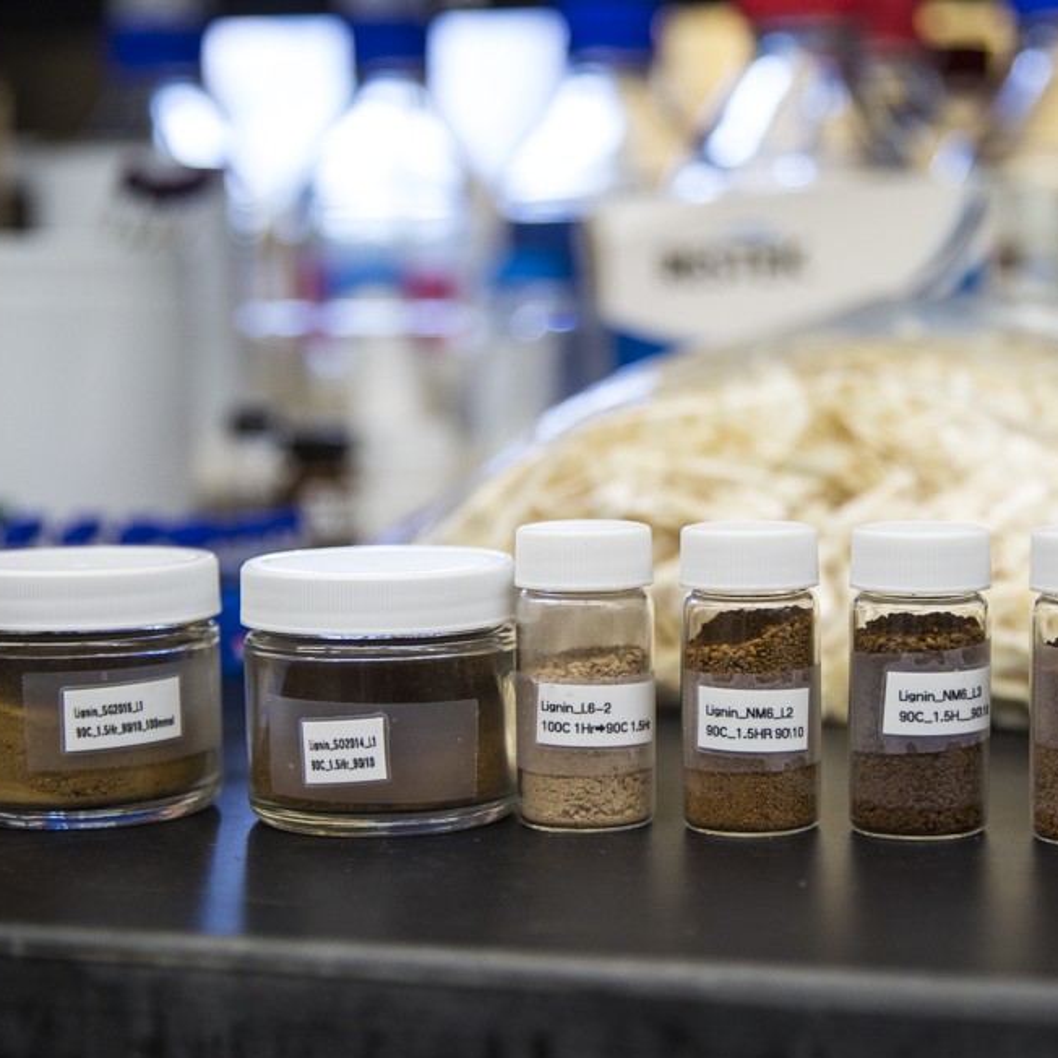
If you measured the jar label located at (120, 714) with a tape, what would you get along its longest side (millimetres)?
23 mm.
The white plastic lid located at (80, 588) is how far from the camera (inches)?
21.4 in.
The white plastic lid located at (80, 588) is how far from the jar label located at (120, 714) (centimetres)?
2.5 cm.
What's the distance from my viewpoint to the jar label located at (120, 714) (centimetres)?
54.7 cm.
